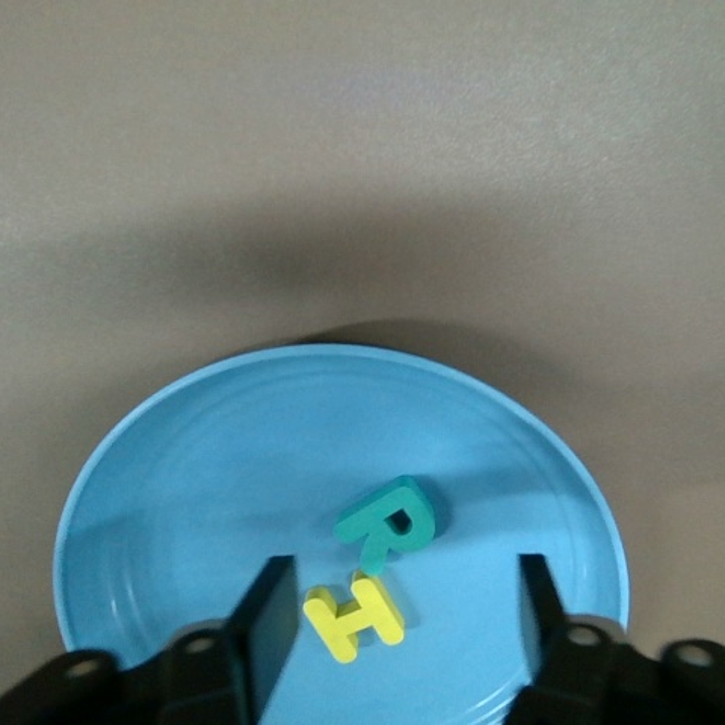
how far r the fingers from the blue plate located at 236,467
about 7.8 cm
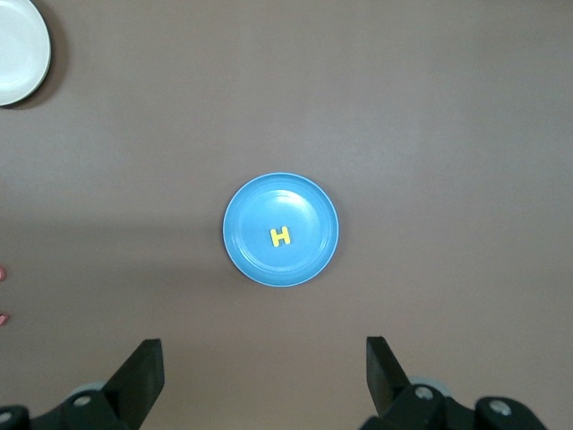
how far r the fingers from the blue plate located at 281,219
about 44.7 cm
